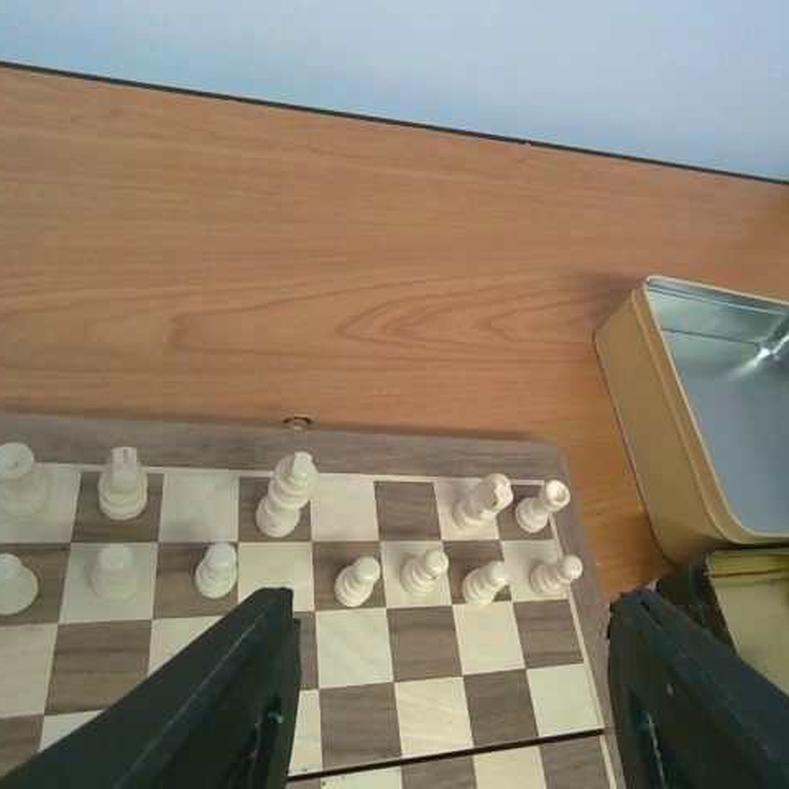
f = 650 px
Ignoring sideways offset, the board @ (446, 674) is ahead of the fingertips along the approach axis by 0.12 m.
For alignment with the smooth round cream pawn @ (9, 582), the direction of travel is left.
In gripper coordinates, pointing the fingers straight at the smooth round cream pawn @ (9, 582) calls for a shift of 0.15 m left and 0.07 m down.
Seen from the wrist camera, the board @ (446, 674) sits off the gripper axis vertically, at 0.15 m down.
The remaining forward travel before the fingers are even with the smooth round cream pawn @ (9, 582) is 0.09 m.
